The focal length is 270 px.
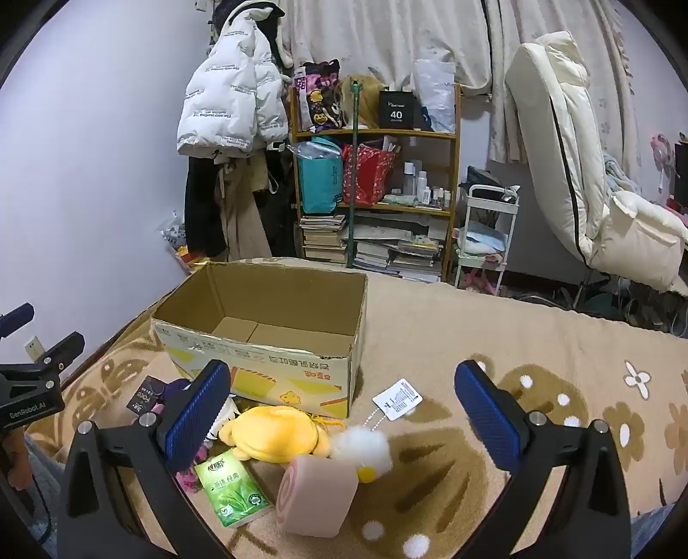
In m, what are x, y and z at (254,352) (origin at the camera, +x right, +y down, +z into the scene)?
(-0.082, 0.063, 0.233)

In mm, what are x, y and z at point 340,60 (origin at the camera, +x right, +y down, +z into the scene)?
(-10, -1073, 928)

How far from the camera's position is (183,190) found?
1116mm

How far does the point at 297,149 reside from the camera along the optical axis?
0.970 metres

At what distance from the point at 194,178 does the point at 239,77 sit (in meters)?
0.472

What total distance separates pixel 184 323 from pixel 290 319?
16.2 centimetres

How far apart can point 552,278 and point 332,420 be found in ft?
5.077

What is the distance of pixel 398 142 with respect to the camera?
101.0 cm

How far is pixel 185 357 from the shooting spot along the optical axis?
0.907ft

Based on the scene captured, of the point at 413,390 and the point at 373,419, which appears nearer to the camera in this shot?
the point at 373,419

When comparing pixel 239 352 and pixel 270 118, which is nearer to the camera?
pixel 239 352

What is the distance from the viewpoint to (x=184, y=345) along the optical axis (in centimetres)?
26.0

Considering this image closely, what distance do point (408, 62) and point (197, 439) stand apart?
130.3cm

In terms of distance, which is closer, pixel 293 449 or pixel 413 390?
pixel 293 449

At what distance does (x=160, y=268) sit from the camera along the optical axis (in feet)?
3.626

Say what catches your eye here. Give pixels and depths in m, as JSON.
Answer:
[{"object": "paper tag", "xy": [398, 397], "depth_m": 0.304}]

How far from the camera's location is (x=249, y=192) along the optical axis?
1.095 metres

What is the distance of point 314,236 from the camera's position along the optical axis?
47.30 inches
